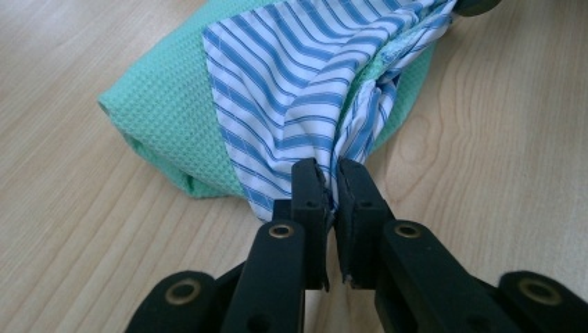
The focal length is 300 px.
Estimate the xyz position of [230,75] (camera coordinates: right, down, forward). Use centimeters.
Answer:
(-2.4, -3.5, 11.5)

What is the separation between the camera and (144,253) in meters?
0.128

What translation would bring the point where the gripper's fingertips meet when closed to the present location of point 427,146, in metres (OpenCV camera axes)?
(0.049, -0.016, 0.018)

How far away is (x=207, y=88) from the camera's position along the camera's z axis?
11.4 centimetres

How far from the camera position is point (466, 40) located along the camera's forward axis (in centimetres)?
15.3

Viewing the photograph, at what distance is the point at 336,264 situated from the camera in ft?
0.325

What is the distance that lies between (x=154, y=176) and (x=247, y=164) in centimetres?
6.1

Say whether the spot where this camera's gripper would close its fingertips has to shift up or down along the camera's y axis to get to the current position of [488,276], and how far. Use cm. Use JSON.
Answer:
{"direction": "down", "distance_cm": 3.2}

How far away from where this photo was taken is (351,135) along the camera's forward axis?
98 mm

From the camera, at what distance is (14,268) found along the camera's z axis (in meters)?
0.134

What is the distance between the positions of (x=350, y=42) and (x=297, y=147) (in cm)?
4.7

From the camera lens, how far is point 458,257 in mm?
111

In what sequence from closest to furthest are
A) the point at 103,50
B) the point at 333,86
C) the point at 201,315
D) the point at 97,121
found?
the point at 201,315 → the point at 333,86 → the point at 97,121 → the point at 103,50

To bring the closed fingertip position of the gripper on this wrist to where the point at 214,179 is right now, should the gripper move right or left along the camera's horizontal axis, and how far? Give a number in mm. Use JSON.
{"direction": "left", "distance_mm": 43}

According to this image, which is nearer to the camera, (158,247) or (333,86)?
(333,86)

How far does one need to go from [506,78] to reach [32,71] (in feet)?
0.885

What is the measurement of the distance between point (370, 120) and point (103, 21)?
20.0 centimetres

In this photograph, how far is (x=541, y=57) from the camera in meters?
0.143

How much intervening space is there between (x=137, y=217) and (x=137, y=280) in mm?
28

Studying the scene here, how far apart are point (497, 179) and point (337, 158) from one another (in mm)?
73

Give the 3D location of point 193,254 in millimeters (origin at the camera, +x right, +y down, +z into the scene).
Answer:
(-42, 37, 125)

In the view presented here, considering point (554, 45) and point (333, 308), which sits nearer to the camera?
point (333, 308)

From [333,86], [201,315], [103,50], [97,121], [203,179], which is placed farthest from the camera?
[103,50]

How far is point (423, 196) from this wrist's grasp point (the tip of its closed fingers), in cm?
4.5

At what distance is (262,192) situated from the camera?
10.8cm

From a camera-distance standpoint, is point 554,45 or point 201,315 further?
point 554,45

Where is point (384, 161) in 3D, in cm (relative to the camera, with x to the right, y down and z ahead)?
(3.9, -0.2, 13.1)
